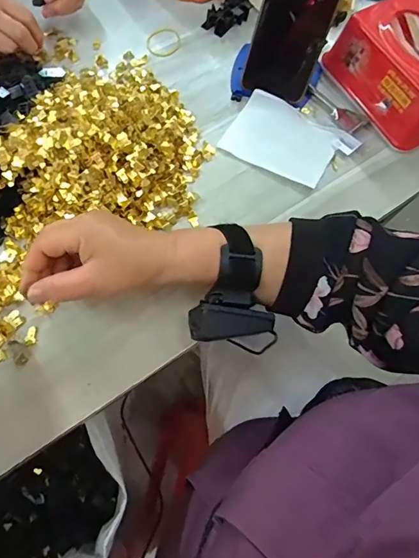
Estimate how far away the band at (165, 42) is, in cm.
54.3
